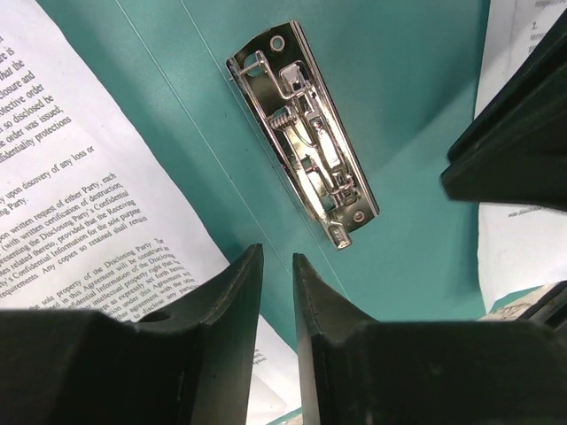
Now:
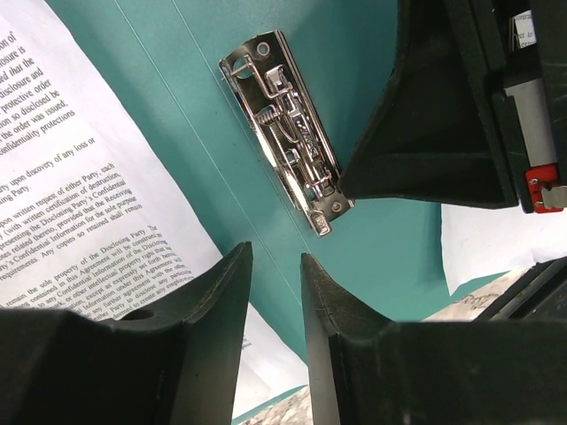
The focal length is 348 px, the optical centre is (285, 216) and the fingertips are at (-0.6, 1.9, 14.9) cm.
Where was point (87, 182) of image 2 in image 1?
[87, 194]
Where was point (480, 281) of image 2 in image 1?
[515, 293]
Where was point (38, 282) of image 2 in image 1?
[40, 298]
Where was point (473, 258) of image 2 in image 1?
[511, 270]
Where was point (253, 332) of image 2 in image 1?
[267, 346]
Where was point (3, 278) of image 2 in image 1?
[3, 295]
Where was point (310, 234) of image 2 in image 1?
[328, 245]
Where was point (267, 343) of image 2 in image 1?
[280, 357]
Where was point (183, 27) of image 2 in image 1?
[188, 21]
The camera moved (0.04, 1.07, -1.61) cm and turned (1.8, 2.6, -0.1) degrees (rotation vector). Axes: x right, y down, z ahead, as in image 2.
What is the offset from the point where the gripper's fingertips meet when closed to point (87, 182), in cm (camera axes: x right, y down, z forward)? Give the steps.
Same point in image 1: (87, 194)
Lens distortion: small
Without the rotation = (87, 194) rotated by (-1.8, -2.6, 0.1) degrees = (66, 204)
Disparity in y = 204 − 182 = 22 px
Pixels from centre = 204 − 216 = -12 px
Depth = (focal length × move down − pixels from centre × move ahead) / disparity = (348 × 1.07 − (-12) × (-1.61)) / 22 = (372.36 − 19.32) / 22 = 353.04 / 22 = 16.0 cm
Right of the camera = (x − centre x) × depth / focal length = (87 − 285) × 16.0 / 348 = -9.1 cm
Down from the camera = (y − centre y) × depth / focal length = (182 − 216) × 16.0 / 348 = -1.6 cm
Offset = (right, down, depth) − fingertips = (-9.1, -1.6, 16.0) − (-0.6, 1.9, 14.9) = (-8.5, -3.5, 1.1) cm
Between the fingers? no
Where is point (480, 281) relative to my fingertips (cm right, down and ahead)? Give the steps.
Same point in image 1: (515, 293)
Lens distortion: small
Without the rotation = (515, 293) rotated by (-1.8, -2.6, 0.1) degrees = (494, 303)
Disparity in y = 303 − 281 = 22 px
Pixels from centre = 303 − 216 = 87 px
Depth = (focal length × move down − pixels from centre × move ahead) / disparity = (348 × 1.07 − 87 × (-1.61)) / 22 = (372.36 − (-140.07)) / 22 = 512.43 / 22 = 23.3 cm
Right of the camera ≈ 13.2 cm
Down from the camera ≈ 4.4 cm
Offset = (right, down, depth) − fingertips = (13.2, 4.4, 23.3) − (-0.6, 1.9, 14.9) = (13.8, 2.5, 8.4) cm
Between the fingers? no
